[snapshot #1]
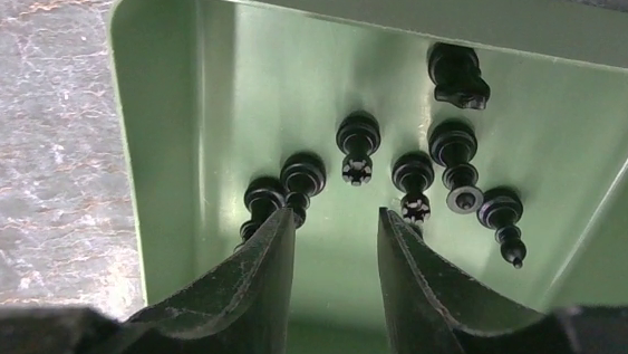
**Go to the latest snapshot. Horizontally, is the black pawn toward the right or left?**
Right.

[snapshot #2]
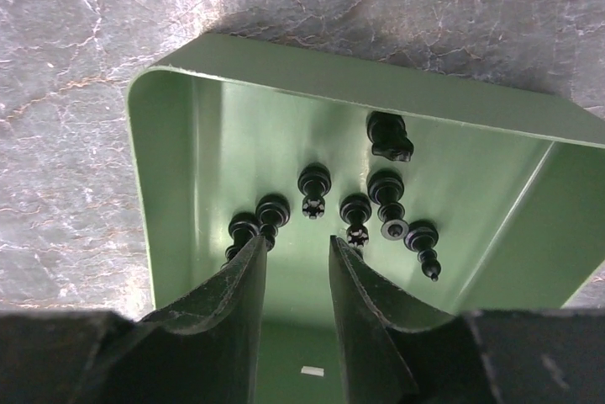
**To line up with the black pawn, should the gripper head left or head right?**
Right.

